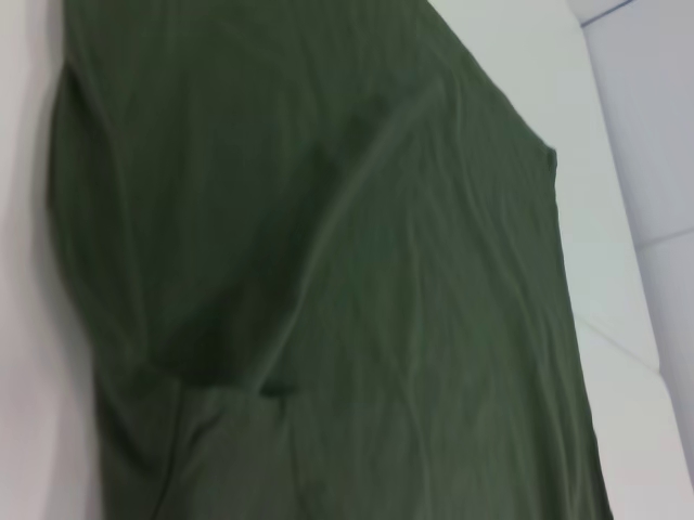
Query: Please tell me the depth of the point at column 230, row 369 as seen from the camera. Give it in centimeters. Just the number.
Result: 24.9
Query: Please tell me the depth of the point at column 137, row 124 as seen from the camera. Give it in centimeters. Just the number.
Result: 26.6
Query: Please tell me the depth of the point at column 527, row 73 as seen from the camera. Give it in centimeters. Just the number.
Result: 72.8
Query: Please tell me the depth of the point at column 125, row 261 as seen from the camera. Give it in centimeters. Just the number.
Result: 23.5
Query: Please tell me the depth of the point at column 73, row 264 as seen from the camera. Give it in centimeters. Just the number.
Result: 21.8
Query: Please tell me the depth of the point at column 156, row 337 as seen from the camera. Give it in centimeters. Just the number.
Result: 24.2
